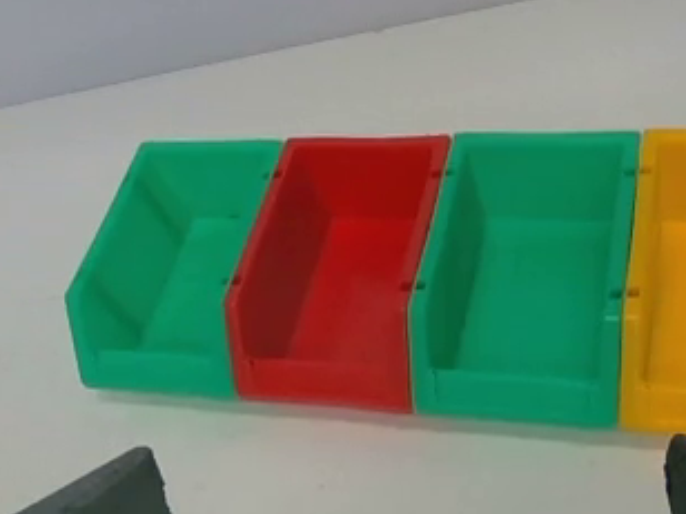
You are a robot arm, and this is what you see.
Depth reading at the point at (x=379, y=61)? Looks like 0.773 m.
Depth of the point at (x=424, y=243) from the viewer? Estimated at 0.525 m.
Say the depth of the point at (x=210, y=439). Roughly 0.580 m from the viewpoint.
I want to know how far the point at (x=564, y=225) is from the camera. I'd estimate 0.577 m.
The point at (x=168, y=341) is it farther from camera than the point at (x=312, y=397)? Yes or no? Yes.
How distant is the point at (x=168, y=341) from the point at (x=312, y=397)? I get 0.154 m.
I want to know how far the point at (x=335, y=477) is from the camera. The depth is 0.532 m.
